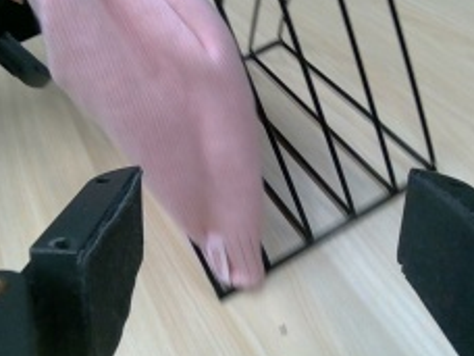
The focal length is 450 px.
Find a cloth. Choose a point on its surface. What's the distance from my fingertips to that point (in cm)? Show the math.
Where the fingertips would meet: at (263, 190), depth ≈ 11.2 cm
Cloth: at (144, 59), depth ≈ 18.1 cm
Ahead = object depth − fingertip depth = 18.1 − 11.2 = 6.9 cm
Right of the fingertips ≈ -4.2 cm
Down from the fingertips ≈ -4.8 cm
Straight-line distance = √(ahead² + right² + down²) = √(6.9² + (-4.2)² + (-4.8)²) = 9.4 cm
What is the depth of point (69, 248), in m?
0.069
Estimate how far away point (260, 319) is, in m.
0.252
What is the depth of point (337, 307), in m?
0.248
